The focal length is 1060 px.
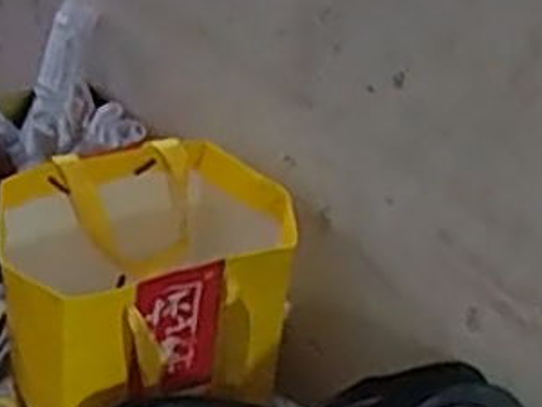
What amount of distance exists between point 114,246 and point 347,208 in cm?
19.7

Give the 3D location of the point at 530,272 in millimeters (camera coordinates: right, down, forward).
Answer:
(150, 39, 668)

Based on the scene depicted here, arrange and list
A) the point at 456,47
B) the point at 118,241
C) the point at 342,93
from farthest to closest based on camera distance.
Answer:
1. the point at 118,241
2. the point at 342,93
3. the point at 456,47

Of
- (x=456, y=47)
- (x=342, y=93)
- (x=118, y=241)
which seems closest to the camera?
(x=456, y=47)

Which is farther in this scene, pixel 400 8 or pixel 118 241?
pixel 118 241

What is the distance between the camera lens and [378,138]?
29.23 inches

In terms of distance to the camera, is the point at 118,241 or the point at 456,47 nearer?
the point at 456,47

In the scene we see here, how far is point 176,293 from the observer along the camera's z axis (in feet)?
2.401

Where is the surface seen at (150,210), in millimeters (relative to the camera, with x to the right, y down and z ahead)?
(-97, 6, 863)

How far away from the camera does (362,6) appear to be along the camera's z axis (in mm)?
705

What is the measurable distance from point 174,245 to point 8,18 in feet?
1.356

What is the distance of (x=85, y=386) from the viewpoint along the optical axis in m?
0.731

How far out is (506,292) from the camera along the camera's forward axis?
0.689 metres

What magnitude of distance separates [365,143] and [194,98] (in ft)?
0.600

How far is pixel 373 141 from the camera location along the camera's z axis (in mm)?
746

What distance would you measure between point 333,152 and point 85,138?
0.243 meters

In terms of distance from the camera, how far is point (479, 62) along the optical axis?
0.648 meters

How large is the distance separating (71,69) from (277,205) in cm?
27.8

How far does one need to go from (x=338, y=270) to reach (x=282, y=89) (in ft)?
0.467

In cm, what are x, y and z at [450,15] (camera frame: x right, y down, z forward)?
(10.5, -11.2, 65.1)

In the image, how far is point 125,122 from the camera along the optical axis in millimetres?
946

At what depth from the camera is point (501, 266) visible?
68.6 cm
